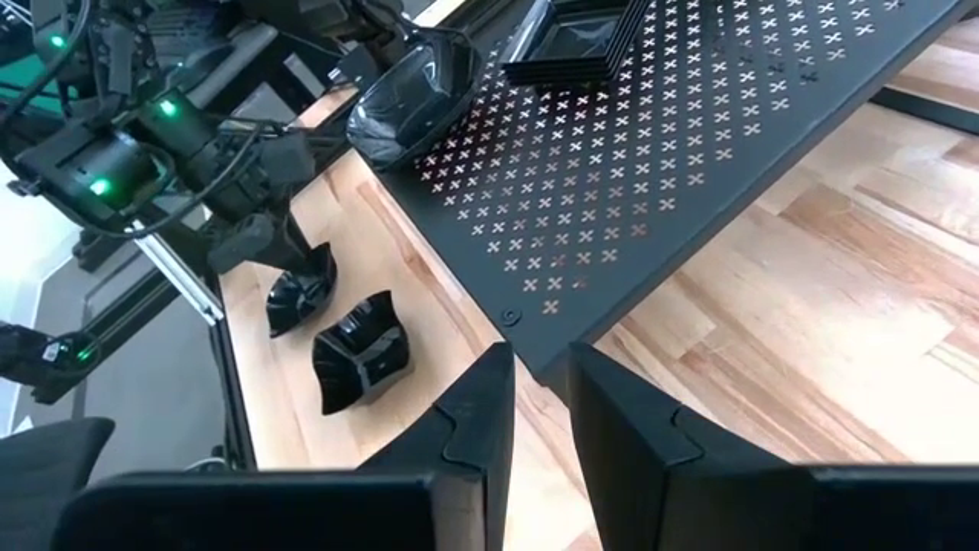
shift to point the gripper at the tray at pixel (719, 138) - right 0.083 meters, then up 0.037 meters
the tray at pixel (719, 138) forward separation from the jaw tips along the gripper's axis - 0.122 meters
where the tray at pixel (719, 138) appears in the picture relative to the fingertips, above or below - above
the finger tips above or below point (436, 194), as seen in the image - below
